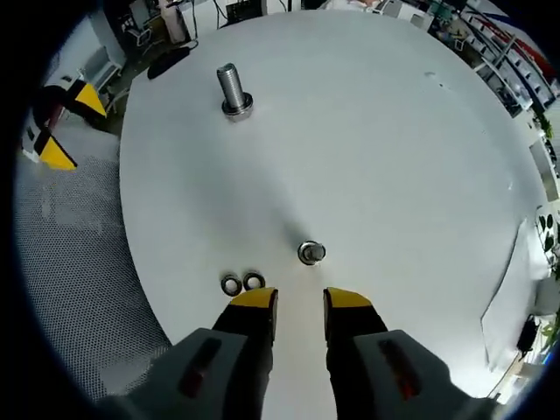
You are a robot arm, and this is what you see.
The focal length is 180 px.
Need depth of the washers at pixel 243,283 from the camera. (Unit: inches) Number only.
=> 5.6
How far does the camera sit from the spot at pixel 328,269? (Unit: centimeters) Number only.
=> 14.7
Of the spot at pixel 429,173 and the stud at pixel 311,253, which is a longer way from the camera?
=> spot at pixel 429,173
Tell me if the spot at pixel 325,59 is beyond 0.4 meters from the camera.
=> no
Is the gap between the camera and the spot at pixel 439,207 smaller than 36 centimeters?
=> yes
